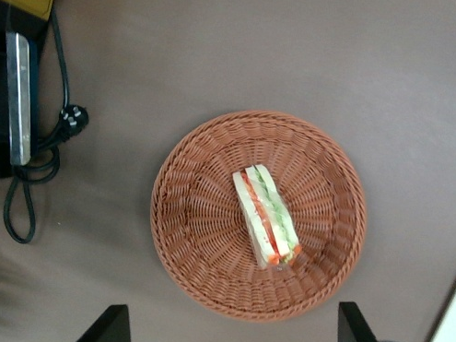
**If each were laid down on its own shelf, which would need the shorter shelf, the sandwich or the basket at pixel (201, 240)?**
The sandwich

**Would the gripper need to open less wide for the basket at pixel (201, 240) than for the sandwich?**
No

